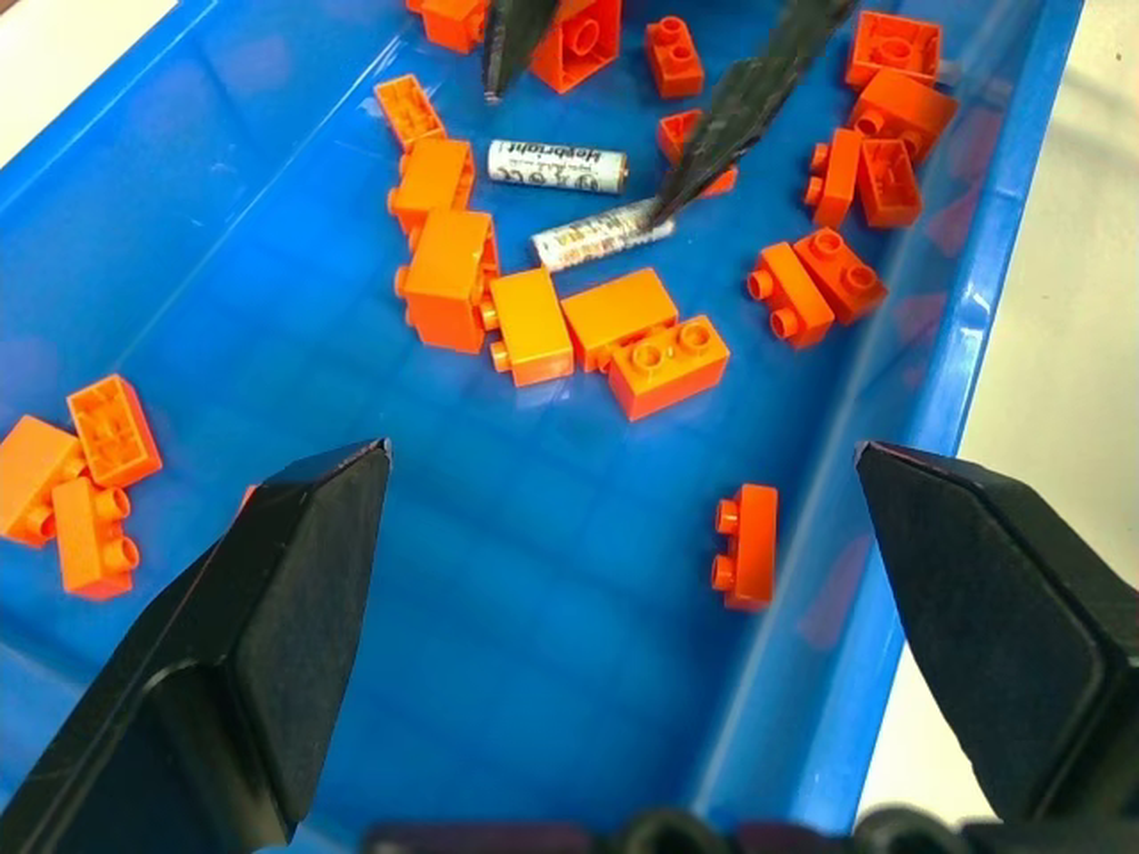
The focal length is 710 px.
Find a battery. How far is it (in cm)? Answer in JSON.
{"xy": [563, 168], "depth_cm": 23.1}
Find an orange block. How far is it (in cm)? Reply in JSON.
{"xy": [670, 365], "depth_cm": 19.4}
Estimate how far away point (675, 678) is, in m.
0.175
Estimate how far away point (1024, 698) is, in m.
0.067
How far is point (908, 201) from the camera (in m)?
0.227
